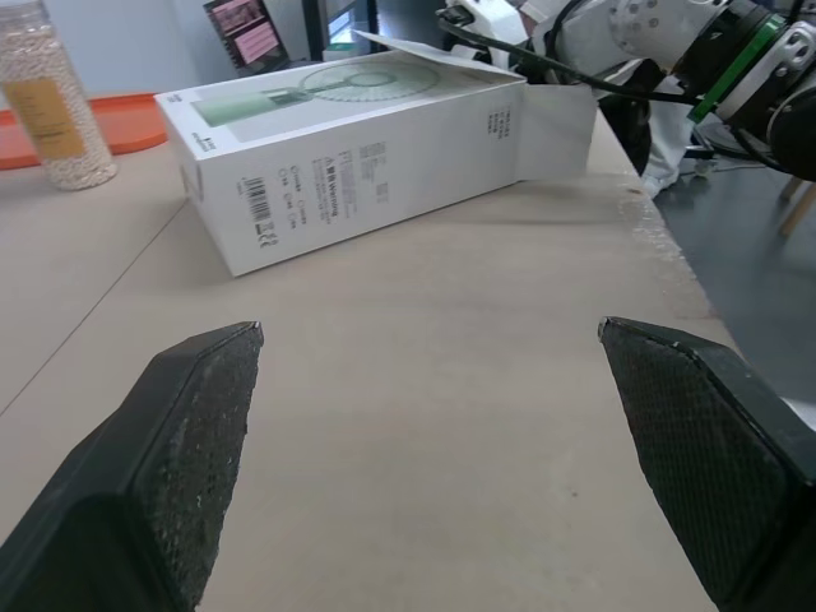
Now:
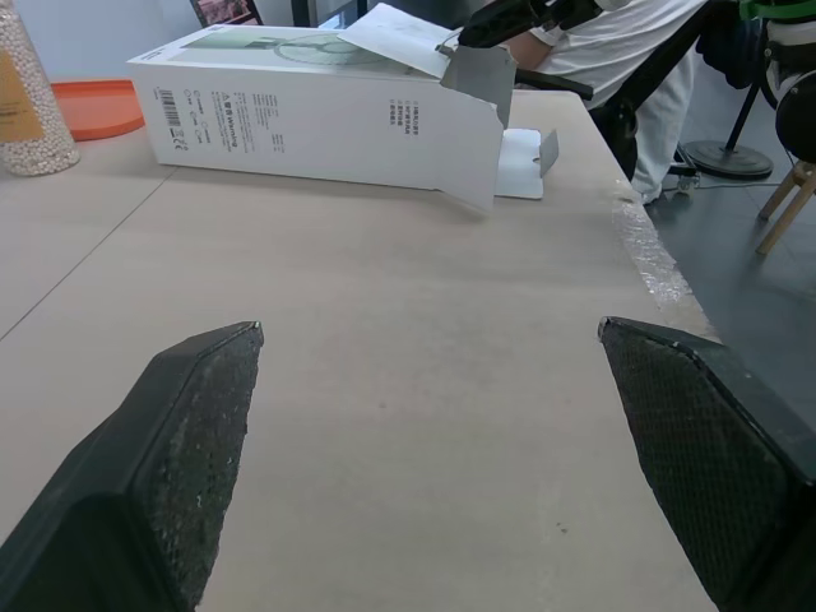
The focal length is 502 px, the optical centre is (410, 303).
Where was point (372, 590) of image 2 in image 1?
[406, 548]
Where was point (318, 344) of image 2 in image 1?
[347, 337]
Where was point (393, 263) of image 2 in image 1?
[413, 259]
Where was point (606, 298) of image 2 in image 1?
[616, 286]
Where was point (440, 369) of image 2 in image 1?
[460, 356]
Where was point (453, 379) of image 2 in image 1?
[471, 365]
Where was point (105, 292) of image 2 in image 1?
[151, 295]
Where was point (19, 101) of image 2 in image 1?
[64, 122]
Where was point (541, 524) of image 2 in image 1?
[554, 491]
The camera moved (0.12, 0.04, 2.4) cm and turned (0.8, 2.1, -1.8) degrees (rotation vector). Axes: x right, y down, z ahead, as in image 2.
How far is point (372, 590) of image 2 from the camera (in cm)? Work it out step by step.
In image 1: (406, 548)
Lens distortion: small
Without the rotation = (406, 548) rotated by (-0.8, -2.1, 1.8) degrees = (380, 557)
Disparity in y = 557 - 590 = -33 px
Pixels from centre = 557 - 303 = 254 px
Depth = (focal length * move down - pixels from centre * move ahead) / disparity = (502 * 0.04 - 254 * 2.4) / (-33) = (20.08 - 609.6) / (-33) = -589.52 / (-33) = 17.9 cm
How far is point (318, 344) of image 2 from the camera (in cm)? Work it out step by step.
In image 1: (347, 337)
Lens distortion: small
Without the rotation = (347, 337) rotated by (-0.8, -2.1, 1.8) degrees = (327, 342)
Disparity in x = 327 - 318 = 9 px, too small to triangulate
Estimated depth ≈ 26.6 cm
